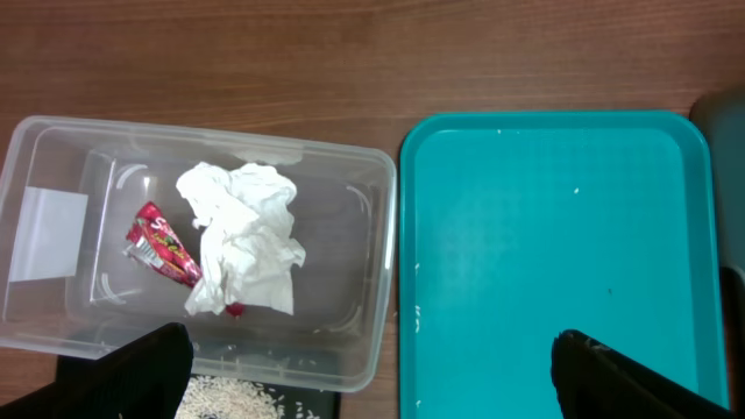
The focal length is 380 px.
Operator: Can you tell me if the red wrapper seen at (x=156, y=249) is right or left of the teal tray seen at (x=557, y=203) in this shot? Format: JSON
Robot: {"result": "left"}
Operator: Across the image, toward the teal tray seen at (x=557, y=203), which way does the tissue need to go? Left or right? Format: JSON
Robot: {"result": "right"}
